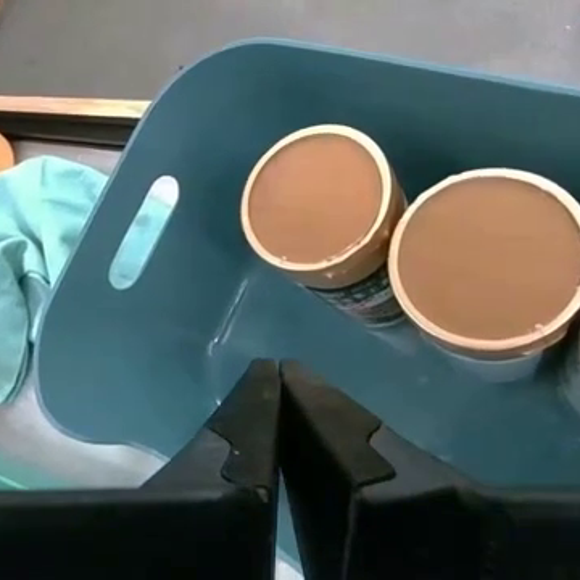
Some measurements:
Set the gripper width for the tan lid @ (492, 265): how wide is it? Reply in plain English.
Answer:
The estimated width of the tan lid @ (492, 265) is 5.8 centimetres.
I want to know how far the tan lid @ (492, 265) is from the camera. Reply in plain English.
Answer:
The tan lid @ (492, 265) has a depth from the camera of 15.9 centimetres.
